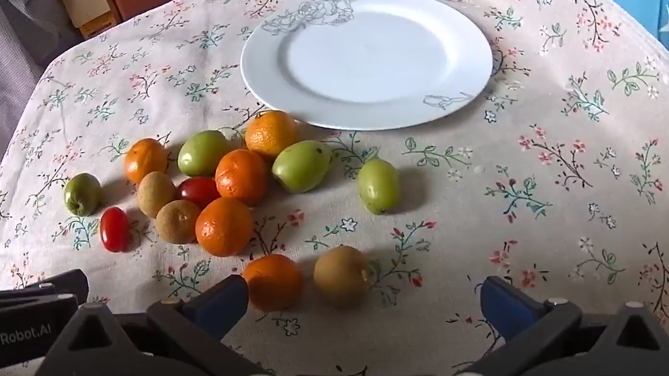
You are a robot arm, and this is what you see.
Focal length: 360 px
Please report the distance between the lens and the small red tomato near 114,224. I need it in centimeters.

roughly 18.4 centimeters

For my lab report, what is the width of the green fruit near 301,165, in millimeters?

roughly 34 millimeters

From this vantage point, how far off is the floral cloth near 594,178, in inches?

roughly 8.2 inches

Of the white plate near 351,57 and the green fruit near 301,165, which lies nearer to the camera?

the green fruit

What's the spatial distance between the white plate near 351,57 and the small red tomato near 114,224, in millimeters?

roughly 215 millimeters

